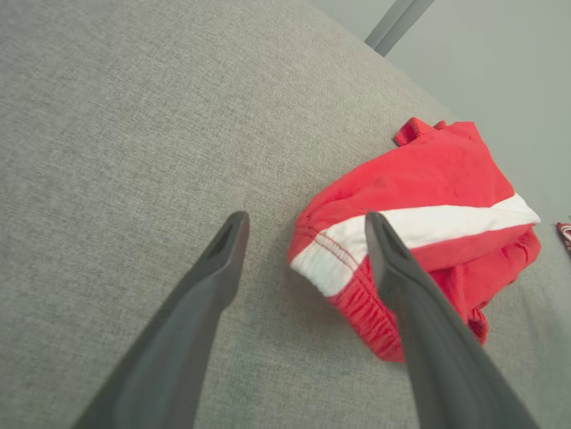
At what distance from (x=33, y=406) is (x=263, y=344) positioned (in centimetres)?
8.8

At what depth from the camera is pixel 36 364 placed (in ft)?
0.343

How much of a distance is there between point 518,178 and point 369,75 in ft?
1.005

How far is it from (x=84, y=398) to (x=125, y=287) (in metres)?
0.041

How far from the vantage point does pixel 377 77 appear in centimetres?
32.4

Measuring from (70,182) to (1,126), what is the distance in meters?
0.036

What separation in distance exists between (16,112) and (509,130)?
985 mm

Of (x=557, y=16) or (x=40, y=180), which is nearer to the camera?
(x=40, y=180)

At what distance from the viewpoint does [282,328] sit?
14.9 cm

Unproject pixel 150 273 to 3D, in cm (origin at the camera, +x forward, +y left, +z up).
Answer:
(13.0, 5.9, -2.6)

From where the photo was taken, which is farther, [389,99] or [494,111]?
[494,111]

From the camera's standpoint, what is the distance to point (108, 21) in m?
0.167

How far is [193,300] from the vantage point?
74mm

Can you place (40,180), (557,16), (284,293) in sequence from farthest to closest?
(557,16), (284,293), (40,180)

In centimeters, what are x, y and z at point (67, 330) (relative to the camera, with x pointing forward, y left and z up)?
(11.2, 8.2, -4.4)

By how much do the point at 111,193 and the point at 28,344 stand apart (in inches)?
2.52

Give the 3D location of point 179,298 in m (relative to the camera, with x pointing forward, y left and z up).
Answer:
(0.074, 0.026, -0.021)

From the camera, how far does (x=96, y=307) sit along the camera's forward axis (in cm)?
11.8

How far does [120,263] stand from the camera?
0.414 feet

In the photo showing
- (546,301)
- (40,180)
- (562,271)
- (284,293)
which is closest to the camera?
(40,180)

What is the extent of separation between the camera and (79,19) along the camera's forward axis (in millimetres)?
158

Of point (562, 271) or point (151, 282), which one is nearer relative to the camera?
point (151, 282)

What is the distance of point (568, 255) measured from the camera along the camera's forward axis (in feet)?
1.273
